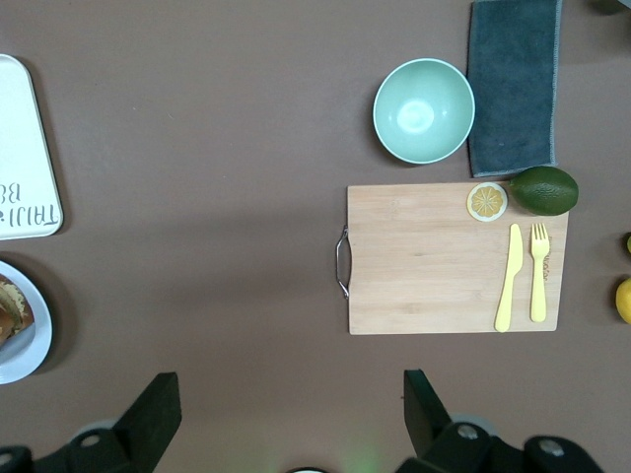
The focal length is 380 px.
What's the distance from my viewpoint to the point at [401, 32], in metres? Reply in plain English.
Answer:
The distance between the lens and the point at [401, 32] is 0.527 m.
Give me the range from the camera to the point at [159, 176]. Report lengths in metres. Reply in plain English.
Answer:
The camera depth at the point at [159, 176] is 0.576 m.
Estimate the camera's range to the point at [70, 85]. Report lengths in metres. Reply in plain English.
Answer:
Along the camera's viewing axis, the point at [70, 85] is 0.553 m out.
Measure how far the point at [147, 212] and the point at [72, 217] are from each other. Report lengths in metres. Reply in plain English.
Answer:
The point at [147, 212] and the point at [72, 217] are 0.121 m apart.
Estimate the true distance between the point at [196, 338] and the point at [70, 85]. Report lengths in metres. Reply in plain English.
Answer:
Taking depth into account, the point at [196, 338] and the point at [70, 85] are 0.429 m apart.
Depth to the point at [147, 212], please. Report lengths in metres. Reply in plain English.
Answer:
The depth of the point at [147, 212] is 0.588 m.
